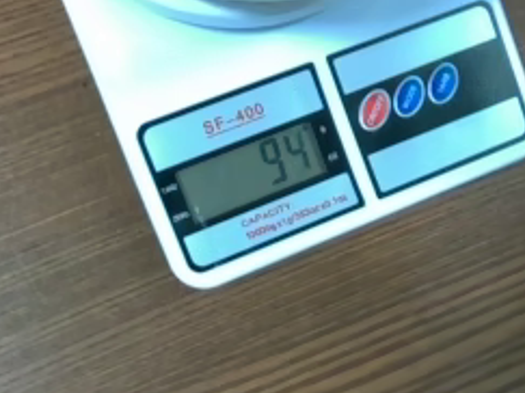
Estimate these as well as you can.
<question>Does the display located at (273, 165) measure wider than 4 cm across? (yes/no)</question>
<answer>no</answer>
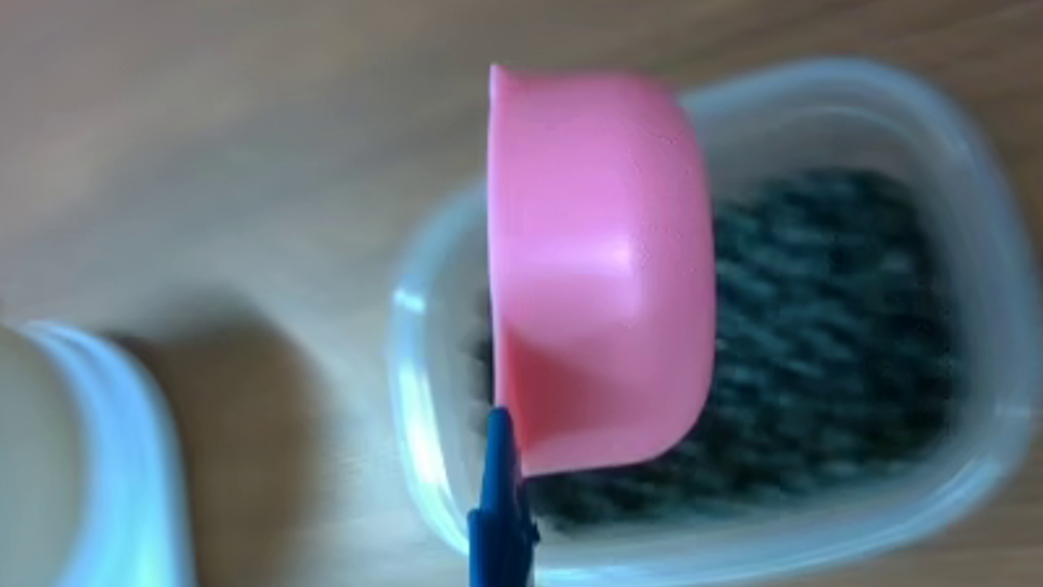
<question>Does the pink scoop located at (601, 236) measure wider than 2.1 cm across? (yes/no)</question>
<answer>yes</answer>
